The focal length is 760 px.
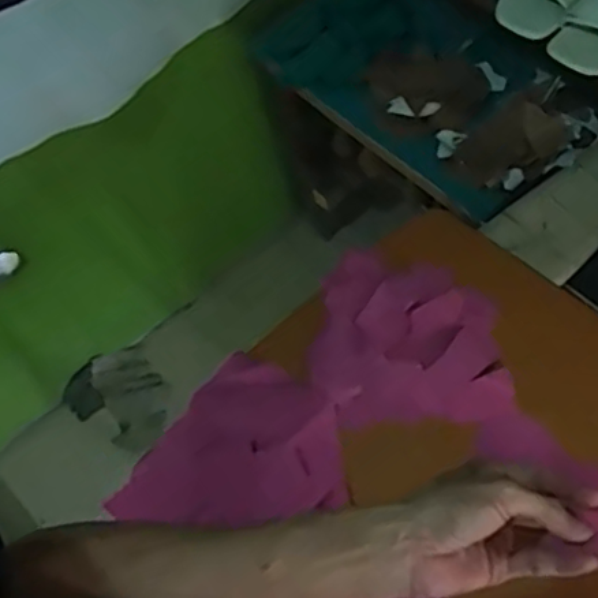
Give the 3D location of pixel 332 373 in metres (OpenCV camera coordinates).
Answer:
(0.038, 0.076, 0.824)

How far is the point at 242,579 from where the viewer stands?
469 mm

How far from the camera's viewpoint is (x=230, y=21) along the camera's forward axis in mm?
1188

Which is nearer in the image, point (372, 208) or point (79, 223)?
point (79, 223)

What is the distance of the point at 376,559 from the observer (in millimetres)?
473

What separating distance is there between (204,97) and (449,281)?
52.7cm

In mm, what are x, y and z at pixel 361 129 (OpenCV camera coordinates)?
(93, -255, 1124)

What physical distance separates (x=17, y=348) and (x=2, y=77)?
0.627 meters

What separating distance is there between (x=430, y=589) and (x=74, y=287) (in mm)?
1083

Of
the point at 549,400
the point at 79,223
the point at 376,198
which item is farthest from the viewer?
the point at 376,198

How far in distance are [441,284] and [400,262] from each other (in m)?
0.052

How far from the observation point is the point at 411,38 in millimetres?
1154

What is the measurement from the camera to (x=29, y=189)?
3.952ft

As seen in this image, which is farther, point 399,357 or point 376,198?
point 376,198

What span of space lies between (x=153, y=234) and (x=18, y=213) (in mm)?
222

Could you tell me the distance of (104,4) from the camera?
0.992m

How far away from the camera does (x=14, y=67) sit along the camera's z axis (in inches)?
40.02

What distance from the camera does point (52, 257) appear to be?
1341 millimetres

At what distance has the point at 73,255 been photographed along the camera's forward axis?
1.353 meters

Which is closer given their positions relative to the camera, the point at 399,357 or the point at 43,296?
the point at 399,357

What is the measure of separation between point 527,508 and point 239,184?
0.943 meters

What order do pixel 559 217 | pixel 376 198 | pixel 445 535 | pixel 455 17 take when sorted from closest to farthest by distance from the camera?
1. pixel 445 535
2. pixel 559 217
3. pixel 455 17
4. pixel 376 198

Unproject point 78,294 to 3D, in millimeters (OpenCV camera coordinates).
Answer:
(-382, -16, 1445)
